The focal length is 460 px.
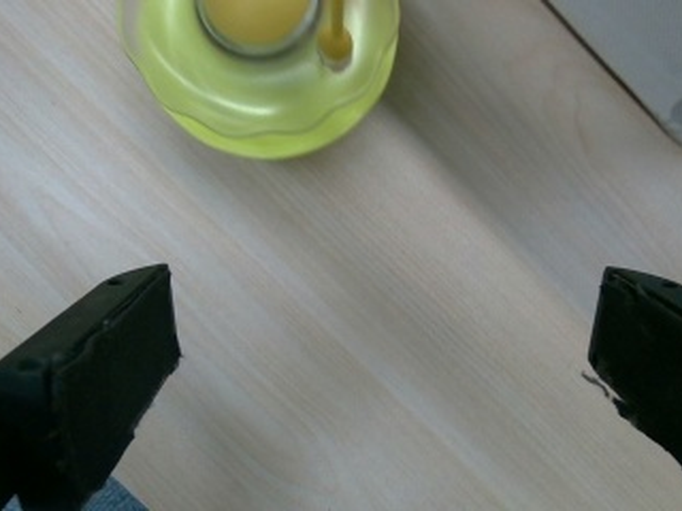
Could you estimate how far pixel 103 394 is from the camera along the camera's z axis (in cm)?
6.9

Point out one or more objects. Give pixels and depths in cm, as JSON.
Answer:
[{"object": "toy", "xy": [258, 69], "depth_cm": 14.0}]

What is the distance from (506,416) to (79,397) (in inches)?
7.19

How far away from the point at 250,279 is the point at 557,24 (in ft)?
0.555

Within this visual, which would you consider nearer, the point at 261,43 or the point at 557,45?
the point at 261,43

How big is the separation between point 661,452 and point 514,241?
0.386 feet

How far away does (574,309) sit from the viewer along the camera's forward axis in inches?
7.90

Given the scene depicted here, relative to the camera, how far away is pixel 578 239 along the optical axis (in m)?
0.200

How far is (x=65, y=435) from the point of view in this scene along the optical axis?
0.201ft

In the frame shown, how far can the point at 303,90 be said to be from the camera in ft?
0.467

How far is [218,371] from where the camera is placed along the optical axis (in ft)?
0.642

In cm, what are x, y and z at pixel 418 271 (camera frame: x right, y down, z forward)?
(3.3, 0.7, 19.7)

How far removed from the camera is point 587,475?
20.5cm

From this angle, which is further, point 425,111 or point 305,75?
point 425,111

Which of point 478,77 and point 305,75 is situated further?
point 478,77

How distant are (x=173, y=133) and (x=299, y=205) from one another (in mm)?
60

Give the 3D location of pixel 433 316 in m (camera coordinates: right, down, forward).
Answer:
(0.040, 0.026, 0.199)

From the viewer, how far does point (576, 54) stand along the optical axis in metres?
0.196
